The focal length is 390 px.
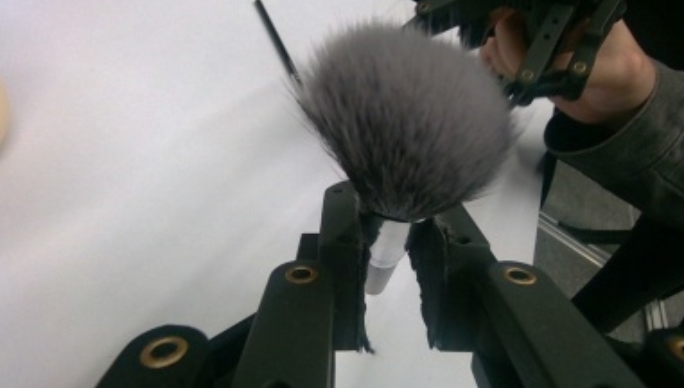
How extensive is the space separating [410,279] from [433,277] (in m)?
0.140

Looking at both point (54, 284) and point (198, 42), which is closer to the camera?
point (54, 284)

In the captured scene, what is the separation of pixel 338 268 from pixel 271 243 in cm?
13.1

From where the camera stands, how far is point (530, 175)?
1.078 ft

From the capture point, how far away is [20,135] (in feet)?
0.636

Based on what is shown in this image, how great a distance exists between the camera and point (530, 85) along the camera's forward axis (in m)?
0.180

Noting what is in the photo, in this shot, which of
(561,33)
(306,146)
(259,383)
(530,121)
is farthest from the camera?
(530,121)

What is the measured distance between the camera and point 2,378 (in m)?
0.136

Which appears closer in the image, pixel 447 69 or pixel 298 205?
pixel 447 69

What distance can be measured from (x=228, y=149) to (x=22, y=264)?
0.111m

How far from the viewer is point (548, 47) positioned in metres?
0.183

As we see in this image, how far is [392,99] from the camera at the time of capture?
66 millimetres

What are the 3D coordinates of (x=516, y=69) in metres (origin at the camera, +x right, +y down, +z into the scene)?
(0.111, -0.080, 0.243)

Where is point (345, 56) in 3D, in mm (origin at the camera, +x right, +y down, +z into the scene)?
(1, -25, 69)

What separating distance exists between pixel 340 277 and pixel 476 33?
0.228 meters

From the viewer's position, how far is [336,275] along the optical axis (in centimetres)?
7.9

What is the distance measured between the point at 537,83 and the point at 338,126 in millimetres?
155

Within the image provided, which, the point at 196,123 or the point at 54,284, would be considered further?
the point at 196,123

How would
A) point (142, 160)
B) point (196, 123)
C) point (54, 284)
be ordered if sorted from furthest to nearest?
point (196, 123), point (142, 160), point (54, 284)

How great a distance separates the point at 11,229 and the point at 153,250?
0.181 feet

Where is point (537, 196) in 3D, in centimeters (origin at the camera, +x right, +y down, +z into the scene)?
(16.0, 0.2, 31.2)

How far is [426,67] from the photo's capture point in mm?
69

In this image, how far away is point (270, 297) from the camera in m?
0.066
